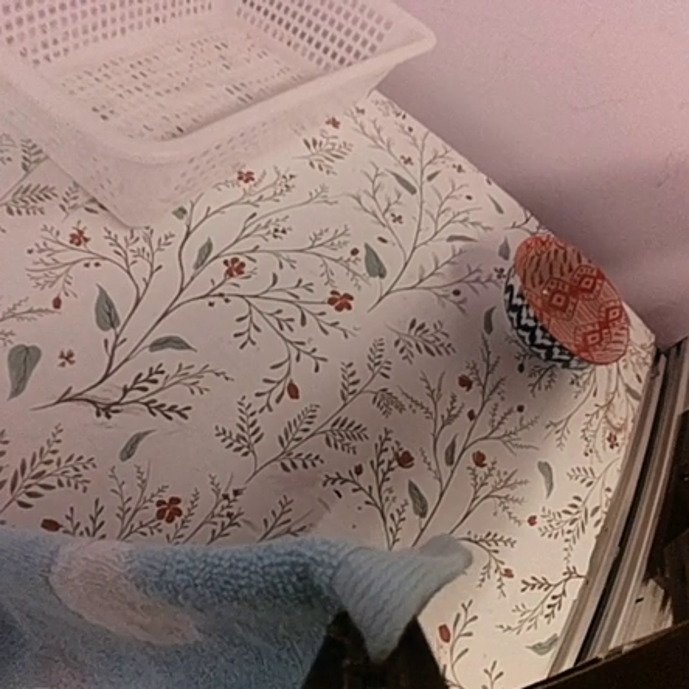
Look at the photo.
### Suppose the robot wants the white plastic basket located at [149, 96] to leave its view as fast as possible. Should it rotate the camera right or left?
Right.

### Rotate the picture 90 degrees anticlockwise: which edge, bottom or top, is the white plastic basket located at [149, 96] now closer to?
Bottom.

